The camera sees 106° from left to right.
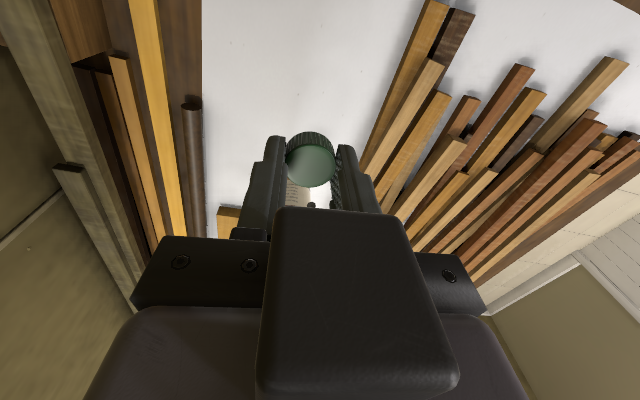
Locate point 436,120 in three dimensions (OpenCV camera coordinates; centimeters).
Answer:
(15.2, -10.4, 31.8)

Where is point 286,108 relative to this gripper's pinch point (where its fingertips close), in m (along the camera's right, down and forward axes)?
(-0.036, -0.090, 0.153)

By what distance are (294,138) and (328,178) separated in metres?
0.032

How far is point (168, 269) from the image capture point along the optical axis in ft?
0.205

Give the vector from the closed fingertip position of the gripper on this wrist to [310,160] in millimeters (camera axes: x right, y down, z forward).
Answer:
(1, 3, -13)

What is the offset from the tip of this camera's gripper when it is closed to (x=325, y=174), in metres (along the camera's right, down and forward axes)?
(0.010, 0.010, -0.006)

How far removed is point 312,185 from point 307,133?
0.106 feet

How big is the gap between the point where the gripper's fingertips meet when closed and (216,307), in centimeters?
11.1

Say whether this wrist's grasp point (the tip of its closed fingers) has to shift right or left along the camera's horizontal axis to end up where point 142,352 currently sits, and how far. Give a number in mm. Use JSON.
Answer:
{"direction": "left", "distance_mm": 29}

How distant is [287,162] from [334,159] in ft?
0.091

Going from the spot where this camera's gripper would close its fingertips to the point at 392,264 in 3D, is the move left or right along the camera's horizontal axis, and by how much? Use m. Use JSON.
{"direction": "right", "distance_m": 0.021}

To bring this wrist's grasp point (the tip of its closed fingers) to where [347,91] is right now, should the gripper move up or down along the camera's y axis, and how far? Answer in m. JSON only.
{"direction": "up", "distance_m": 0.107}

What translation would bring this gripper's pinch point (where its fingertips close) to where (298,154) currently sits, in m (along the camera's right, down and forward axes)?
(-0.005, 0.000, -0.017)

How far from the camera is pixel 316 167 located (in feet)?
0.479

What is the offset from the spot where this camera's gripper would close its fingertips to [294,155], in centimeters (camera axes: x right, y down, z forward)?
(-0.8, 0.1, -1.6)

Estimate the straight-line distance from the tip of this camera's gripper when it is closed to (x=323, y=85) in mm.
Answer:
177

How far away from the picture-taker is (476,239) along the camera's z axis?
0.455m

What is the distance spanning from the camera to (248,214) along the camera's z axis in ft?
0.307

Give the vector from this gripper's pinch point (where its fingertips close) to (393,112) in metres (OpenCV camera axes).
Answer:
(0.100, -0.084, 0.151)

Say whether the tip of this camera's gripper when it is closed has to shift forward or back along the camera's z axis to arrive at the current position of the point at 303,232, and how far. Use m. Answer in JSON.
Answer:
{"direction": "back", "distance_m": 0.105}
